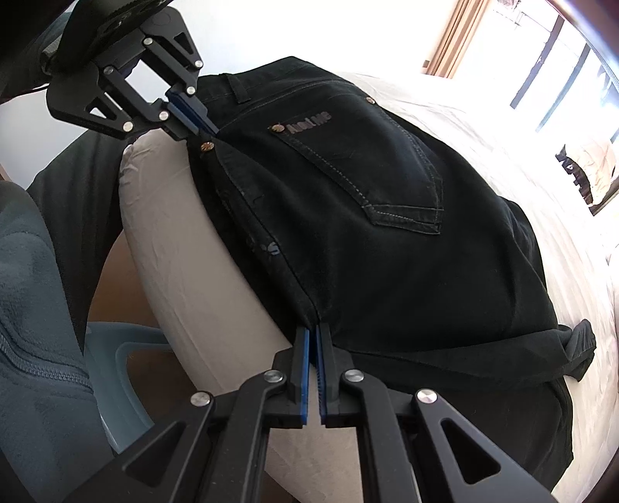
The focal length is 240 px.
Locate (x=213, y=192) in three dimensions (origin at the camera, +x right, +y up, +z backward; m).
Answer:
(-0.067, 0.053, -0.152)

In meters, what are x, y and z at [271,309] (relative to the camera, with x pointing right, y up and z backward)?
(-0.023, -0.023, -0.135)

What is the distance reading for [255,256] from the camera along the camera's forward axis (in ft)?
0.46

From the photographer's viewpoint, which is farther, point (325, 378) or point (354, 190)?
point (354, 190)

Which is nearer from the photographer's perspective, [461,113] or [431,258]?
[431,258]

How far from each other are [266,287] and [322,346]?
2.12 inches

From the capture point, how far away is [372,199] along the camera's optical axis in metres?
0.16

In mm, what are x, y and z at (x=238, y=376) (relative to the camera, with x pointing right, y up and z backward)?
(-41, -62, -125)

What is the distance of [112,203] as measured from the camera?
6.54 inches

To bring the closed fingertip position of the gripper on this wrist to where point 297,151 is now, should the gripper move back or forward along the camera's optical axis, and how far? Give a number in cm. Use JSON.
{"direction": "forward", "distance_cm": 3.5}

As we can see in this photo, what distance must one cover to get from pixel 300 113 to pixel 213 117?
0.08 m

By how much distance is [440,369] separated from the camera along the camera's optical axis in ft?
0.47

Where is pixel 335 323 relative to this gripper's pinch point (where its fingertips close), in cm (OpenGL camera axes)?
(1.3, 0.5, -0.6)

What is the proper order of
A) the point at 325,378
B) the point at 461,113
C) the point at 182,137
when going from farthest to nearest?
the point at 461,113
the point at 182,137
the point at 325,378

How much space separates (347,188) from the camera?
156 mm

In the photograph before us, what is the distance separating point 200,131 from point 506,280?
28.7 centimetres

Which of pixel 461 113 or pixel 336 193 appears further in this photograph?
pixel 461 113

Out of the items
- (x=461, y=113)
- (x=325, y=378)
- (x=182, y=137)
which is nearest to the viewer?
(x=325, y=378)

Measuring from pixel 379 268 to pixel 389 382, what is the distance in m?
0.07

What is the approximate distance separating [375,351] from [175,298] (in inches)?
5.22

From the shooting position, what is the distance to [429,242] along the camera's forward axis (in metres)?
0.16

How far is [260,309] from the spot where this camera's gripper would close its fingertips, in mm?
33

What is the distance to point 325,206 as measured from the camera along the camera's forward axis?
0.484 ft

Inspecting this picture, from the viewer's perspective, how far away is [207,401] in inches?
2.51

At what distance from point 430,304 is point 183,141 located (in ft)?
0.76

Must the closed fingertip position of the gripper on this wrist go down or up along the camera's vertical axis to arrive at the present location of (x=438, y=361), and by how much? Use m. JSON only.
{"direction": "down", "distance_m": 0.030}

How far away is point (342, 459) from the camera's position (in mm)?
108
